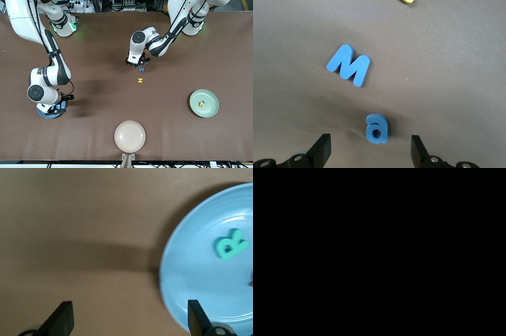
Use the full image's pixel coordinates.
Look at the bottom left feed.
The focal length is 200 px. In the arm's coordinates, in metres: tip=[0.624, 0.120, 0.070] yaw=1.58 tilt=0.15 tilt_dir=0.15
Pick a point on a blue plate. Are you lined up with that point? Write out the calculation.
Blue plate: at (193, 241)
Where the gripper would land: (132, 265)
Gap right in the picture ≈ 0.070 m
Gap up in the picture ≈ 0.030 m
Picture right, in the arm's axes = (cos(yaw), sin(yaw)) = (cos(1.58), sin(1.58)) = (-0.009, 1.000)
Picture up, in the arm's axes = (-sin(yaw), cos(yaw)) = (-1.000, -0.009)
Move = gap right × picture right + gap up × picture up = 0.070 × (-0.009, 1.000) + 0.030 × (-1.000, -0.009) = (-0.031, 0.070) m
Goal = tip + move = (0.624, 0.120) + (-0.031, 0.070) = (0.593, 0.190) m
Distance to move = √((-0.031)² + 0.070²) = 0.077 m
Lined up (within 0.02 m)? 0.077 ≥ 0.02, so no
